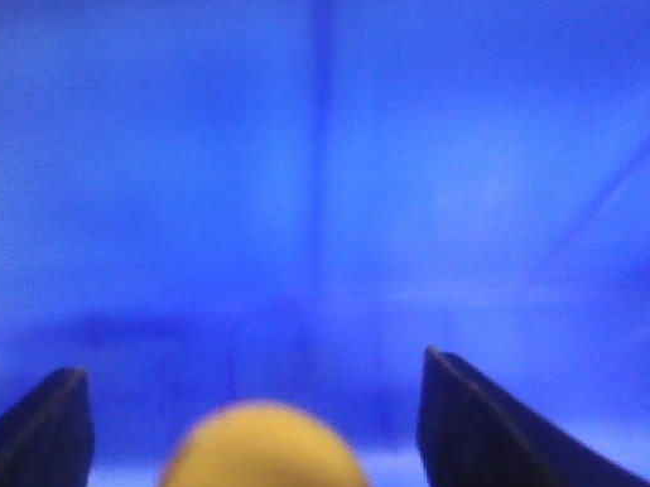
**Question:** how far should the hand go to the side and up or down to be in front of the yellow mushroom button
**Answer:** 0.0 in right, 0.2 in down.

